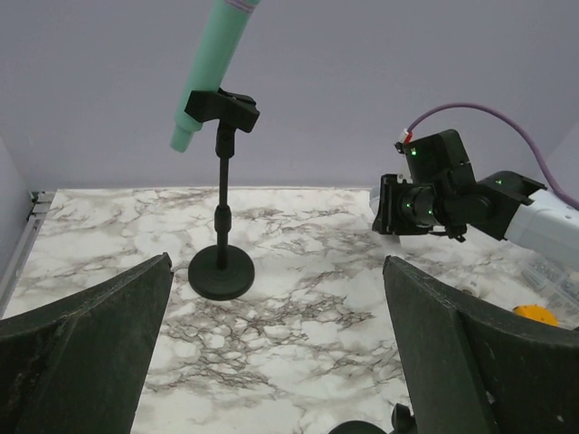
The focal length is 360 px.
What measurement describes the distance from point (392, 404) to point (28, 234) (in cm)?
65.2

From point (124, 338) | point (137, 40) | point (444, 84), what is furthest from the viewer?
point (444, 84)

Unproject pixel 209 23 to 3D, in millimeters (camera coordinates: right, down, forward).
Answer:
(-75, -180, 321)

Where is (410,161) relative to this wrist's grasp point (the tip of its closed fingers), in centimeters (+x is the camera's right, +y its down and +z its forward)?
(16.8, -10.0, 33.2)

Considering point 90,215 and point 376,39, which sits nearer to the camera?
point 376,39

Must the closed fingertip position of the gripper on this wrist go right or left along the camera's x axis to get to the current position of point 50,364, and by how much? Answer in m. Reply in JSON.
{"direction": "left", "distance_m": 0.046}

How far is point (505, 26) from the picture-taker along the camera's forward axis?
633 millimetres

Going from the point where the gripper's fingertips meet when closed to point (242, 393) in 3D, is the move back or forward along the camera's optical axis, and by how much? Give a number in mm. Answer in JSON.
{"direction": "forward", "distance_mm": 317}

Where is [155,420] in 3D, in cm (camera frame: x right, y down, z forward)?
(-16.7, 24.4, 42.8)

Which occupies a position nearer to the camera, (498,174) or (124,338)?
(124,338)

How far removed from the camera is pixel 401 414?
0.980 feet

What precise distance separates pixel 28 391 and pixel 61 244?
0.618 m

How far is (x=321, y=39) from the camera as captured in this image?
59.1cm

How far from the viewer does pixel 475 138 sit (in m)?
0.808

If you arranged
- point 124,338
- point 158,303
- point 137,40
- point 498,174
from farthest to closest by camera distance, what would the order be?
1. point 137,40
2. point 498,174
3. point 158,303
4. point 124,338

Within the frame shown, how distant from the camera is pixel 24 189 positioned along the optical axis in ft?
2.185

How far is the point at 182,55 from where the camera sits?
568mm

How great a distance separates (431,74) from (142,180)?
0.606m

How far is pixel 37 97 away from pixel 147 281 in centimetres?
61.4

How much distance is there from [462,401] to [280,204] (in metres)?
0.672

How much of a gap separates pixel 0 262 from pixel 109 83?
339 mm

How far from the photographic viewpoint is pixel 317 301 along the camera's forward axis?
0.588 meters

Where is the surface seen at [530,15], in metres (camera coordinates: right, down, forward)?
(0.426, -0.367, 0.626)

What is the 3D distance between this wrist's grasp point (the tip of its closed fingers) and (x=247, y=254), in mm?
479

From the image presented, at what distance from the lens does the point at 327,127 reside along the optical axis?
0.712m

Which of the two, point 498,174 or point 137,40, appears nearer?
point 498,174

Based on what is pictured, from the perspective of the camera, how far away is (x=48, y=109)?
23.11 inches
